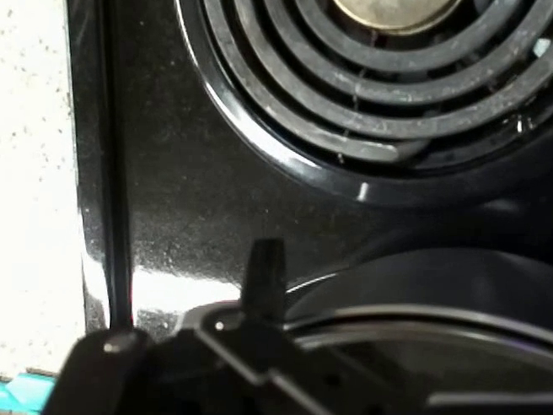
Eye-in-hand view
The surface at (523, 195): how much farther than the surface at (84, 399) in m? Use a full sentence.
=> The difference in camera distance, the surface at (523, 195) minus the surface at (84, 399), is 0.123m.
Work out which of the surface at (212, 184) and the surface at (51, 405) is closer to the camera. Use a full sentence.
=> In the depth comparison of the surface at (212, 184) and the surface at (51, 405), the closer one is the surface at (51, 405).
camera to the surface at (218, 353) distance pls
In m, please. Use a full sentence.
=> Looking through the camera, the surface at (218, 353) is about 0.109m away.
